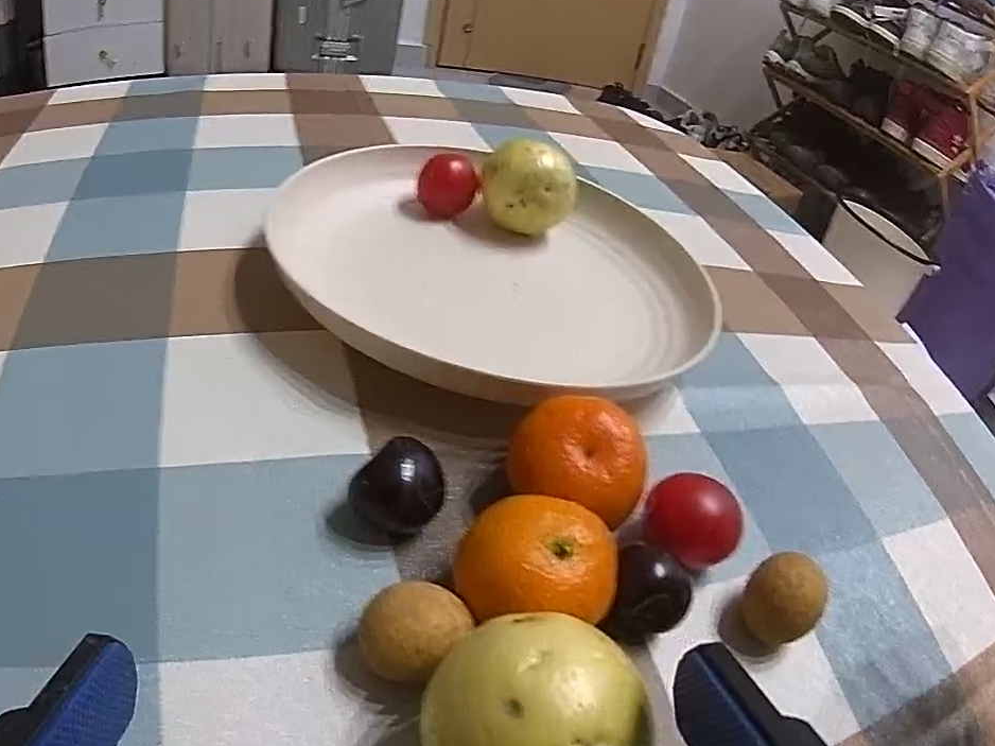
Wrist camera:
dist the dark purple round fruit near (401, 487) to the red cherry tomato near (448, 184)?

7.4 inches

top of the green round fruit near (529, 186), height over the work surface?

2.0 inches

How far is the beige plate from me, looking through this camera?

11.1 inches

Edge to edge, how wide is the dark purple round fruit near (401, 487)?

1.0 inches

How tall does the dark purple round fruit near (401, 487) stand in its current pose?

0.9 inches

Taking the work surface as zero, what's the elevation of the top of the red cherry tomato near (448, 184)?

1.3 inches

